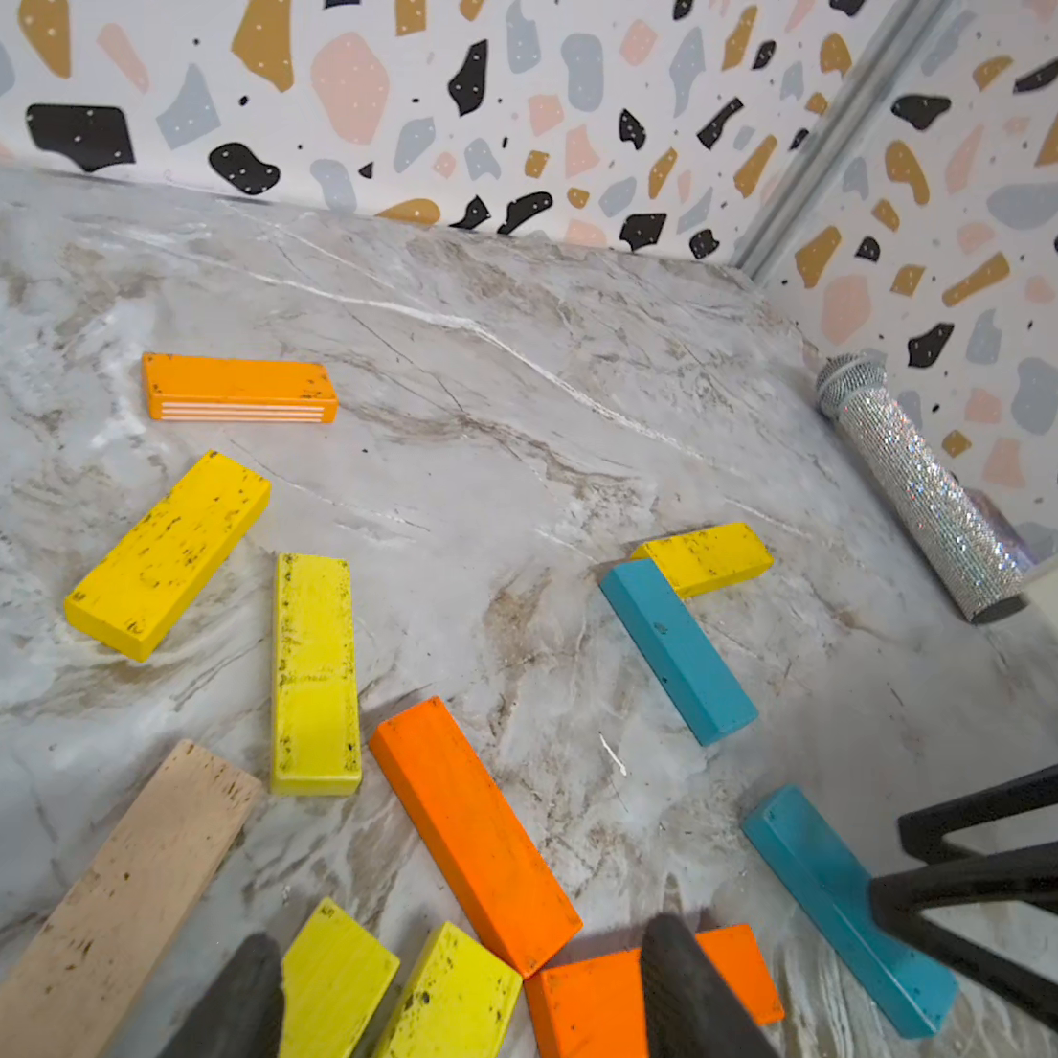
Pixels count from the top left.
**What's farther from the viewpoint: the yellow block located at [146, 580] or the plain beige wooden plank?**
yellow block

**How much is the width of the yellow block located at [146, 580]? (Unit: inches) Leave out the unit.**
1.3

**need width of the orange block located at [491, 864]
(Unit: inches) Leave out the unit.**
1.2

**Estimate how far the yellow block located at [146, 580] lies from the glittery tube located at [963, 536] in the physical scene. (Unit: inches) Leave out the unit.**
20.0

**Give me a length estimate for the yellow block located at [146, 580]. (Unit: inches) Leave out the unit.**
3.5

